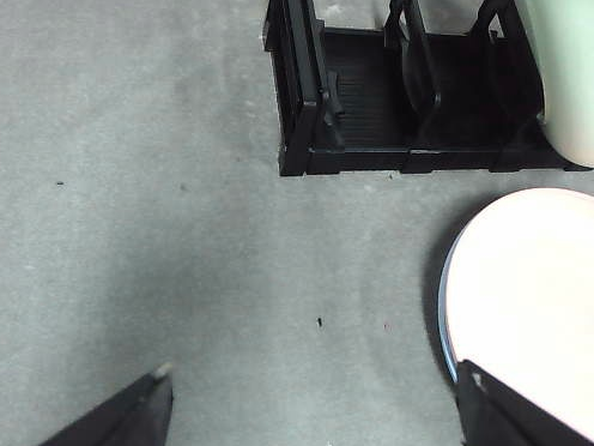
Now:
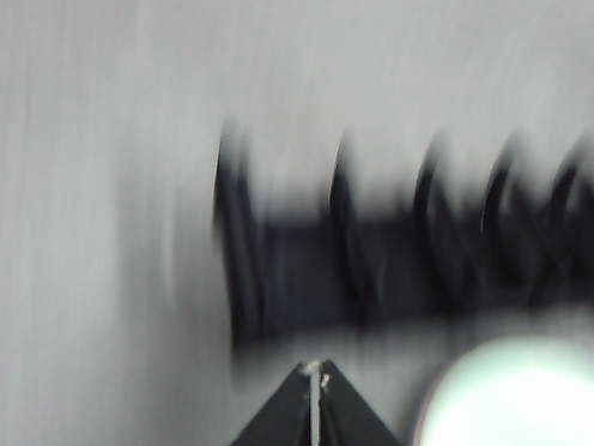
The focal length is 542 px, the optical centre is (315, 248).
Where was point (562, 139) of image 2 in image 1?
out of view
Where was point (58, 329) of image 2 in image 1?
[114, 139]
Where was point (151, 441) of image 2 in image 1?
[204, 247]
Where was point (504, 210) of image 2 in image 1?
hidden
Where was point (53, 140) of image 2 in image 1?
out of view
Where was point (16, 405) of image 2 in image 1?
[79, 204]
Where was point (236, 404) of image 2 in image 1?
[283, 223]
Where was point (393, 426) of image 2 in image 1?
[429, 255]
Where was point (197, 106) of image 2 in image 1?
out of view
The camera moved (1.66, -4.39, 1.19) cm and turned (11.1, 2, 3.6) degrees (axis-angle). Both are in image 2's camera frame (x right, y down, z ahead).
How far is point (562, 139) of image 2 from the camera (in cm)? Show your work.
Same point in image 1: out of view, so can't triangulate
Estimated depth ≈ 56.8 cm
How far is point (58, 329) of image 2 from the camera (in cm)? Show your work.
Same point in image 1: (114, 139)
Lens distortion: small
With the camera's turn undone = (114, 139) rotated by (-11.1, -2, -3.6) degrees = (93, 258)
Shift in y = 258 - 329 = -71 px
Pixels from centre = 258 - 248 = 10 px
Depth = (focal length · move down - pixels from centre · move ahead) / shift = (542 · (-4.39) - 10 · 1.19) / (-71) = (-2379.38 - 11.9) / (-71) = -2391.28 / (-71) = 33.7 cm
